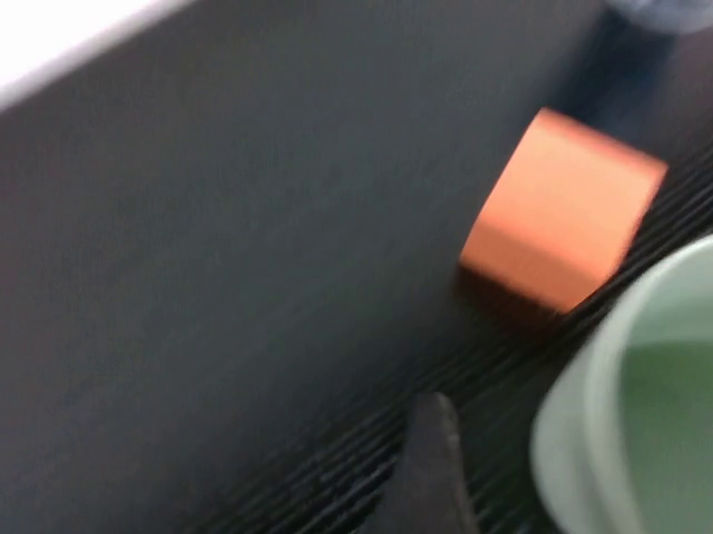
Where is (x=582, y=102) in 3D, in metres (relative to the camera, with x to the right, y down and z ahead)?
(0.081, -0.062, 0.247)

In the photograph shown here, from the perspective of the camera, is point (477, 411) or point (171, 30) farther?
point (171, 30)

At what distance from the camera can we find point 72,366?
21.5 cm

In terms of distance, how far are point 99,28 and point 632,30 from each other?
205 millimetres

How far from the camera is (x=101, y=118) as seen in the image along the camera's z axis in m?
0.252

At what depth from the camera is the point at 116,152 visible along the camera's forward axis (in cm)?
24.7

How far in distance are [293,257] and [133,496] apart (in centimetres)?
8.8

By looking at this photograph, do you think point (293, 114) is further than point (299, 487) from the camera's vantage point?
Yes

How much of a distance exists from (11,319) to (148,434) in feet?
0.202

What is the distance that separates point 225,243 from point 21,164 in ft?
0.270

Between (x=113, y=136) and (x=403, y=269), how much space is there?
118mm

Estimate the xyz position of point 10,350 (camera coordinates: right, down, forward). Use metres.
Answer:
(-0.111, 0.025, 0.217)

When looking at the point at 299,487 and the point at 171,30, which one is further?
the point at 171,30

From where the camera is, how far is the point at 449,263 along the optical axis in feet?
0.736

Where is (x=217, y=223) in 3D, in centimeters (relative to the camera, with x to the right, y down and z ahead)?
(-4.9, -1.7, 23.4)

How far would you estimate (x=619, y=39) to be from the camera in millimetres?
258

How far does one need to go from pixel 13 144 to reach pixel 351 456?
0.214 m

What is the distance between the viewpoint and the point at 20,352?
21.7cm

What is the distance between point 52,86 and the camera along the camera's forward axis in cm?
25.9

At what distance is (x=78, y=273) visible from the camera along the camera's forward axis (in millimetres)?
228

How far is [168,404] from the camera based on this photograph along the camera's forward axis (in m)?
0.209
